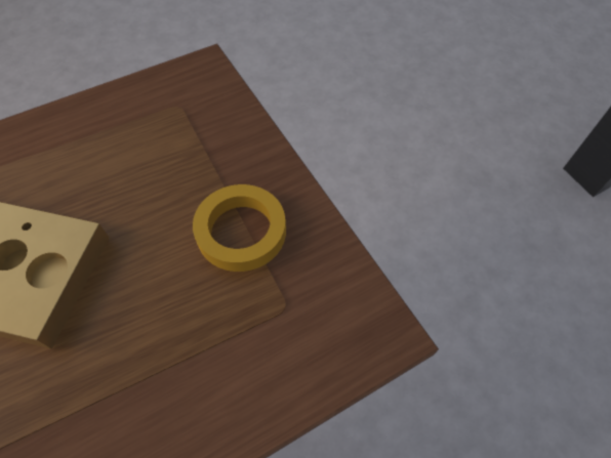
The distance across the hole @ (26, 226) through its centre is 1.2 centimeters.
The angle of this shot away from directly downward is 32°.
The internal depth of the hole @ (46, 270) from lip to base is 1.3 centimeters.
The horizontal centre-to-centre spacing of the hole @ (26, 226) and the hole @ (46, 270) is 6.9 centimeters.
